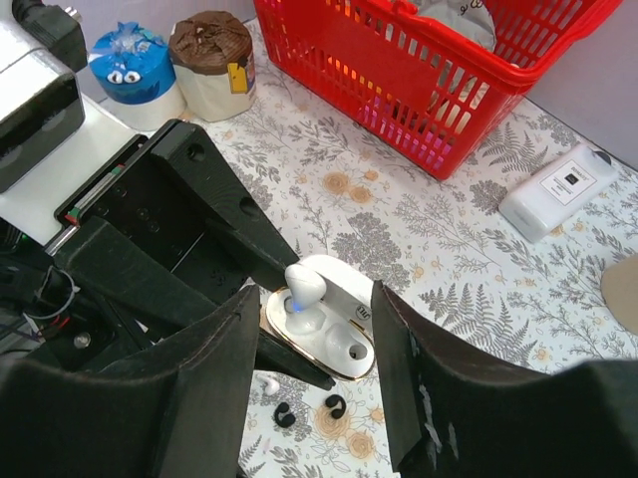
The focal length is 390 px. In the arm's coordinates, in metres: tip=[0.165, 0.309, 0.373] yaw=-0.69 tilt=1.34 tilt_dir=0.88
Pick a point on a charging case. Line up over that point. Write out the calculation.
Charging case: pixel (331, 333)
Going straight down, the gripper lands at: (316, 308)
Gap right in the image ≈ 0.006 m
Gap up in the image ≈ -0.009 m
Image right, in the arm's axes = (cos(yaw), sin(yaw)) = (cos(-0.69), sin(-0.69)) = (0.771, -0.637)
Image up, in the arm's axes = (-sin(yaw), cos(yaw)) = (0.637, 0.771)
Move = gap right × image right + gap up × image up = 0.006 × (0.771, -0.637) + (-0.009) × (0.637, 0.771) = (-0.001, -0.011) m
New position = tip + move = (0.165, 0.309) + (-0.001, -0.011) = (0.164, 0.298) m
Distance to move = √((-0.001)² + (-0.011)²) = 0.011 m
Lined up already (within 0.02 m)? 0.011 < 0.02, so yes
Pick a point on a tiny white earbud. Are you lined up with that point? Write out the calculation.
Tiny white earbud: pixel (306, 284)
Going straight down, the gripper lands at: (316, 308)
Gap right in the image ≈ -0.004 m
Gap up in the image ≈ 0.006 m
Image right, in the arm's axes = (cos(yaw), sin(yaw)) = (cos(-0.69), sin(-0.69)) = (0.771, -0.637)
Image up, in the arm's axes = (-sin(yaw), cos(yaw)) = (0.637, 0.771)
Move = gap right × image right + gap up × image up = -0.004 × (0.771, -0.637) + 0.006 × (0.637, 0.771) = (0.001, 0.007) m
New position = tip + move = (0.165, 0.309) + (0.001, 0.007) = (0.166, 0.316) m
Distance to move = √(0.001² + 0.007²) = 0.007 m
Lined up (within 0.02 m)? 0.007 < 0.02, so yes
